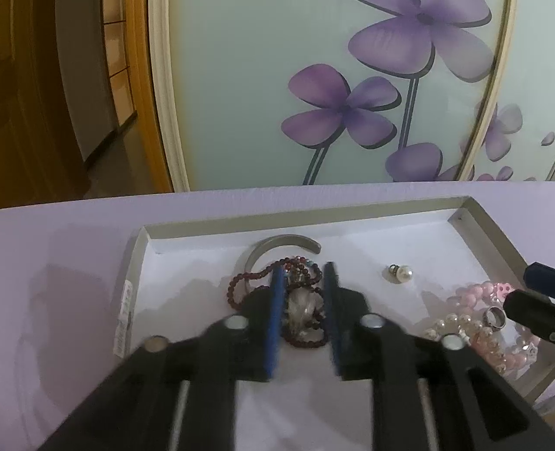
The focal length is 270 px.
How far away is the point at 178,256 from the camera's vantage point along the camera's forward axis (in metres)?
0.195

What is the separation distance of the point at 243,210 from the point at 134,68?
1.343ft

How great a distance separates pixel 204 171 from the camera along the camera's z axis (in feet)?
2.043

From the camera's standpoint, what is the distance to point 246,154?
0.603 metres

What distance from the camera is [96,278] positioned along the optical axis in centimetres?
17.9

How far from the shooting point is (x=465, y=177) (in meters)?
0.696

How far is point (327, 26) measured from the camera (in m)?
0.405

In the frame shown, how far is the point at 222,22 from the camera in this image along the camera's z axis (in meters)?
0.386

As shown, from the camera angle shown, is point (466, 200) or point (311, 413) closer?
point (311, 413)

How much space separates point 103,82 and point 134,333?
2.417 metres

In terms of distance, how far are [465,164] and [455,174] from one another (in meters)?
0.052

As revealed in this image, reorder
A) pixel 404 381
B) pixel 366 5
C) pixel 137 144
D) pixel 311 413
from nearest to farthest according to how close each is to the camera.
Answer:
pixel 404 381, pixel 311 413, pixel 366 5, pixel 137 144

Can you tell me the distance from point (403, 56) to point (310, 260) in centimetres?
52.7

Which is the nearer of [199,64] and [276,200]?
[276,200]

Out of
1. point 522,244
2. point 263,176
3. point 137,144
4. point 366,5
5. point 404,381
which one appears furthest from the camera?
point 137,144

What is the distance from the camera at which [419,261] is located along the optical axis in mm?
194

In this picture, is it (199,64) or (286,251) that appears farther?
(199,64)

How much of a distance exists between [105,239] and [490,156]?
3.494 ft

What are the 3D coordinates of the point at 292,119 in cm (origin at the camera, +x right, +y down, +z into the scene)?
(3.0, -23.1, 55.0)

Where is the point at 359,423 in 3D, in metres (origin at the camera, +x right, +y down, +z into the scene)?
(0.042, 0.112, 0.113)

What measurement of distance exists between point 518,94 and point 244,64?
861mm

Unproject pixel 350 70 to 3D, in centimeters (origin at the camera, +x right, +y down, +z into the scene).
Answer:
(14.8, -32.3, 47.5)

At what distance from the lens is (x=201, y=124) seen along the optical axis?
21.13 inches
